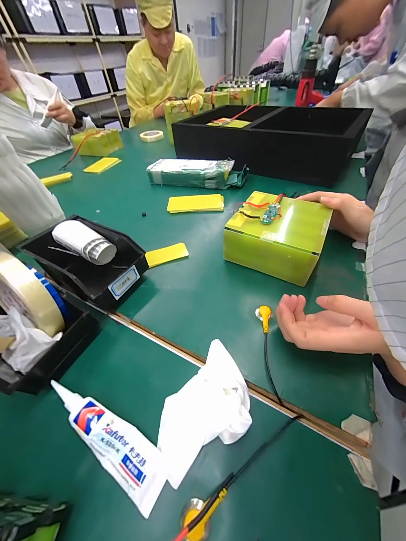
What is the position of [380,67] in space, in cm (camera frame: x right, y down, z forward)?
(72.3, -82.8, 78.8)

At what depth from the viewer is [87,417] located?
19.6 cm

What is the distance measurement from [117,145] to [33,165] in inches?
15.61

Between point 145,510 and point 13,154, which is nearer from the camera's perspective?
point 145,510

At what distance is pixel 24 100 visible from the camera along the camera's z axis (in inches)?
32.60

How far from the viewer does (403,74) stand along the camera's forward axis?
0.533 m

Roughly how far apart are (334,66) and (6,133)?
76.09 inches

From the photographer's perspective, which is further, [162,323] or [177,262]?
[177,262]

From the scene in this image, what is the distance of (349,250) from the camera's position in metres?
0.356

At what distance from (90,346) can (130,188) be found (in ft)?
2.382

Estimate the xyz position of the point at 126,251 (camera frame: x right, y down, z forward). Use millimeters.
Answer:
(-142, -35, 359)

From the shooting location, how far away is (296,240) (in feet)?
0.909

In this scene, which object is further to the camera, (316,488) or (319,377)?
(319,377)

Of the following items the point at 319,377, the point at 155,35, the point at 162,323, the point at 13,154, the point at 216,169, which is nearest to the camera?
the point at 319,377

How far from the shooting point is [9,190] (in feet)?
1.098

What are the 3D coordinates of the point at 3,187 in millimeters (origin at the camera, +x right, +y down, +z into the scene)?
(-339, -141, 329)

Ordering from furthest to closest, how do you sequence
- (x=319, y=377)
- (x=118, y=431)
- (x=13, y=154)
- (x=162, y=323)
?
(x=13, y=154)
(x=162, y=323)
(x=319, y=377)
(x=118, y=431)

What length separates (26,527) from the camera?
0.128m

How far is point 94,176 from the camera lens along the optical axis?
29.09 inches

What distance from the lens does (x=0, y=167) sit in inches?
12.63

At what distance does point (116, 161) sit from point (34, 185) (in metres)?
0.517

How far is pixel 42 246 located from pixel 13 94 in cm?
102.0

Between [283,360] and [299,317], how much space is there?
0.057 m
